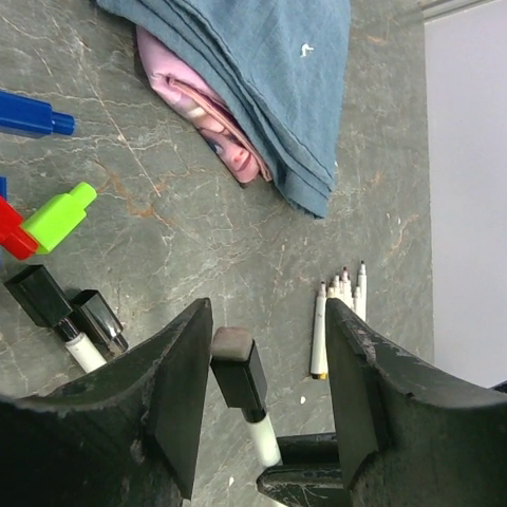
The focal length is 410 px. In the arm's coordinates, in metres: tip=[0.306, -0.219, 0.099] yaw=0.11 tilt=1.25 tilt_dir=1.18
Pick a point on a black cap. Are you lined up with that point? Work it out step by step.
Black cap: pixel (94, 317)
Spot straight below the gripper: (115, 304)
Gap right in the image ~ -0.019 m
Gap up in the image ~ -0.005 m
Image right, in the arm's axes = (cos(yaw), sin(yaw)) = (cos(0.11), sin(0.11)) = (0.994, 0.110)
Image up, in the arm's axes = (-sin(yaw), cos(yaw)) = (-0.110, 0.994)
Move = gap right * image right + gap up * image up = -0.019 * (0.994, 0.110) + (-0.005) * (-0.110, 0.994) = (-0.018, -0.007) m
Target = tip + move = (0.306, -0.219) + (-0.018, -0.007) = (0.288, -0.226) m
Distance to move = sqrt((-0.018)**2 + (-0.007)**2) = 0.019 m
Lined up (within 0.02 m)? 0.019 < 0.02, so yes
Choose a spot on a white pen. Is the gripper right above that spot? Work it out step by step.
White pen: pixel (317, 363)
Spot straight below the gripper: (115, 304)
Gap right in the image ~ 0.201 m
Gap up in the image ~ -0.055 m
Image right, in the arm's axes = (cos(yaw), sin(yaw)) = (cos(0.11), sin(0.11)) = (0.994, 0.110)
Image up, in the arm's axes = (-sin(yaw), cos(yaw)) = (-0.110, 0.994)
Move = gap right * image right + gap up * image up = 0.201 * (0.994, 0.110) + (-0.055) * (-0.110, 0.994) = (0.206, -0.033) m
Target = tip + move = (0.306, -0.219) + (0.206, -0.033) = (0.512, -0.252) m
Distance to move = sqrt(0.206**2 + (-0.033)**2) = 0.209 m
Lined up (within 0.02 m)? 0.209 >= 0.02, so no
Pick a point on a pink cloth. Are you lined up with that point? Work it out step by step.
Pink cloth: pixel (176, 83)
Spot straight below the gripper: (115, 304)
Gap right in the image ~ 0.020 m
Gap up in the image ~ 0.116 m
Image right, in the arm's axes = (cos(yaw), sin(yaw)) = (cos(0.11), sin(0.11)) = (0.994, 0.110)
Image up, in the arm's axes = (-sin(yaw), cos(yaw)) = (-0.110, 0.994)
Move = gap right * image right + gap up * image up = 0.020 * (0.994, 0.110) + 0.116 * (-0.110, 0.994) = (0.007, 0.118) m
Target = tip + move = (0.306, -0.219) + (0.007, 0.118) = (0.313, -0.101) m
Distance to move = sqrt(0.007**2 + 0.118**2) = 0.118 m
Lined up (within 0.02 m)? 0.118 >= 0.02, so no
